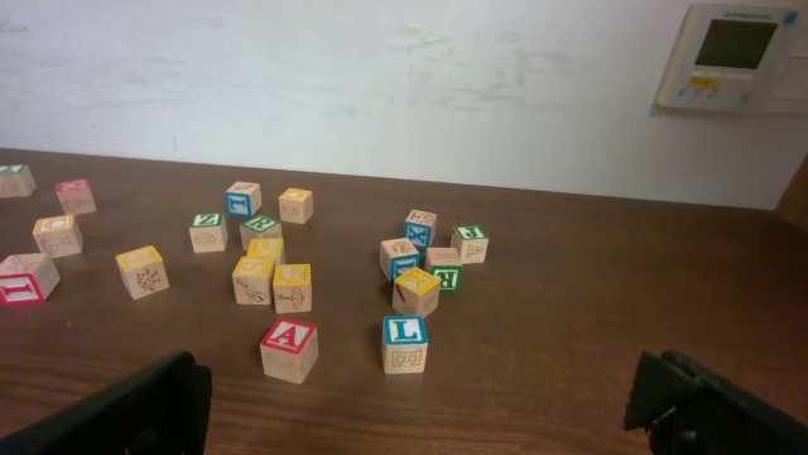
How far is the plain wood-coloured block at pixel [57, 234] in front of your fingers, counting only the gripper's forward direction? Roughly 28.0 centimetres ahead of the tips.
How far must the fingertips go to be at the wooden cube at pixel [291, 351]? Looks like 20.4 centimetres.
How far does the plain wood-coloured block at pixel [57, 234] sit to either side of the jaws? 33.5 centimetres left, more or less.
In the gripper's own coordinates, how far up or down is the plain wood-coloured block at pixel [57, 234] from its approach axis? It's 9.9 centimetres down in the gripper's frame.
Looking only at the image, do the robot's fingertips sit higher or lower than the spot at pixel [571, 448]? The robot's fingertips are higher in the image.
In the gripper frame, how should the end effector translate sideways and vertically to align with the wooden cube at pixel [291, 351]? It's 7.5 centimetres left and 12.2 centimetres down.
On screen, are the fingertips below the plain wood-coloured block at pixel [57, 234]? Yes.
